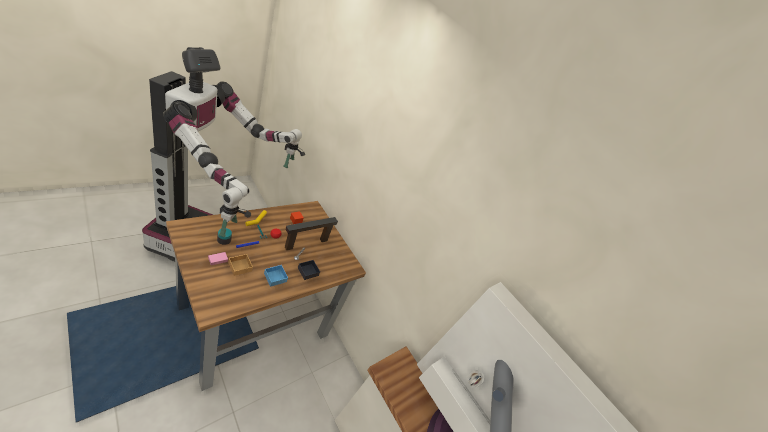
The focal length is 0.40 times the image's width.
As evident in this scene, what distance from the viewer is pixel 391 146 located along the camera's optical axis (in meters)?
1.704

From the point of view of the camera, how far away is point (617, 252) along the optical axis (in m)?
1.003

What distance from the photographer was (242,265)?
1689 mm

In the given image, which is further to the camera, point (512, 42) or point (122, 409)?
point (122, 409)

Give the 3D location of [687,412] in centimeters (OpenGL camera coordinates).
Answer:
(86.6, -56.1, -93.1)

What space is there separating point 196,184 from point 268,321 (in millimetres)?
1563

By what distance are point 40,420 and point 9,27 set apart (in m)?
2.081

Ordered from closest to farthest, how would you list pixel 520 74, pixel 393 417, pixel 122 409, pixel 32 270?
pixel 520 74 < pixel 393 417 < pixel 122 409 < pixel 32 270

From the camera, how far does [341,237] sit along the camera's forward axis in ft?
6.916

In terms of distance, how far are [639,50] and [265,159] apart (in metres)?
2.796

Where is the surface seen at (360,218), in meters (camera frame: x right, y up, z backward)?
(-0.145, -0.015, -2.014)

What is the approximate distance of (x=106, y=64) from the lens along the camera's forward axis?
2.141m

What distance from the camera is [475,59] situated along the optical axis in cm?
126.7

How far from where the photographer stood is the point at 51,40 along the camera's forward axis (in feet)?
6.319

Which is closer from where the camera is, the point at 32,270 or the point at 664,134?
the point at 664,134

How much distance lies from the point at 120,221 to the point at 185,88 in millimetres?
1407

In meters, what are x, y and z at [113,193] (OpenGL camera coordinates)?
(-2.192, 0.182, -2.644)

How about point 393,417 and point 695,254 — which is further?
point 393,417

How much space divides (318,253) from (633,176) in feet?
5.017

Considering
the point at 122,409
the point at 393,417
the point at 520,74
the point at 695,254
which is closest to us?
the point at 695,254

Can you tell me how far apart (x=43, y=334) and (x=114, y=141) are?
1404 mm

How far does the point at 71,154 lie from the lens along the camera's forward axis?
238.6cm

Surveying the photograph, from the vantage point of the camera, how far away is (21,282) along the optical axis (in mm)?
1959
